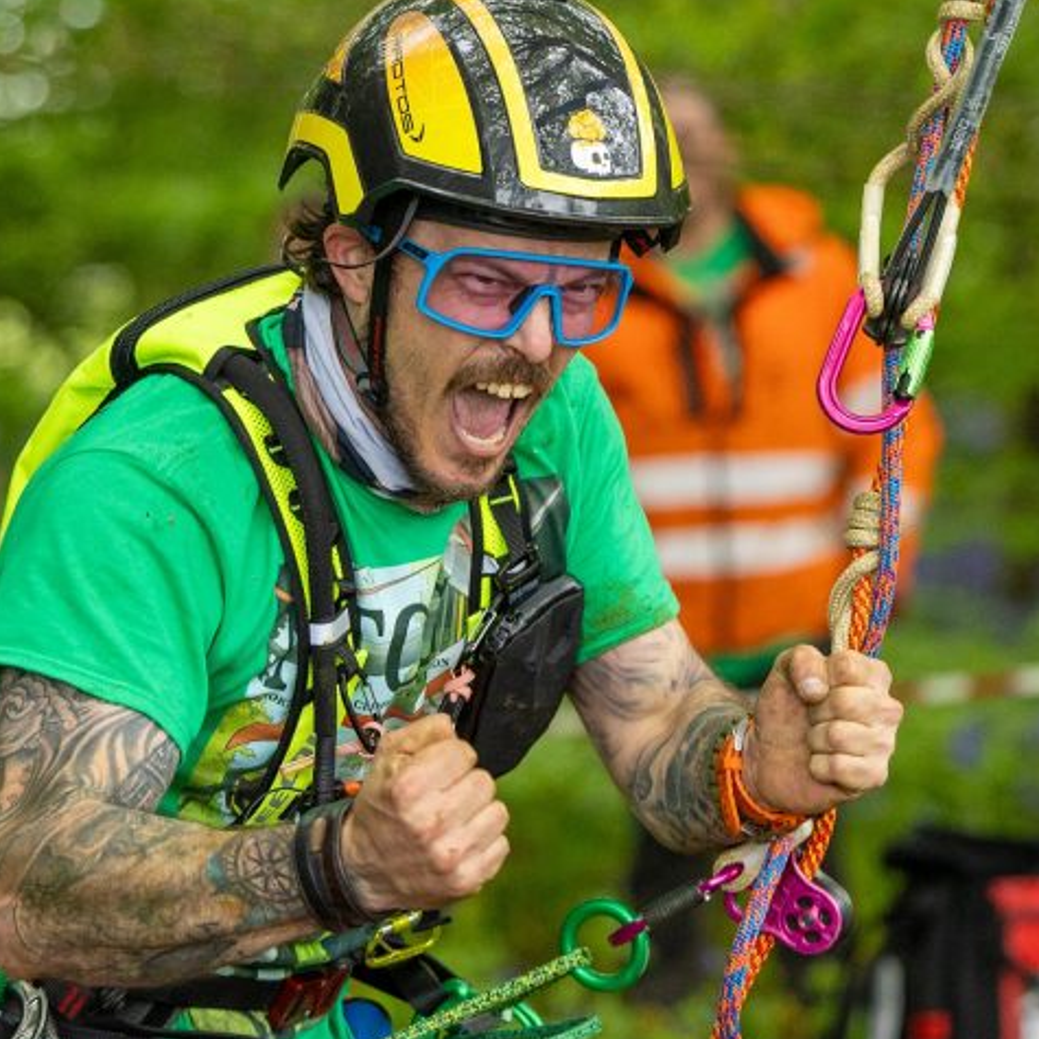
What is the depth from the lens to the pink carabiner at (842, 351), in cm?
266.2
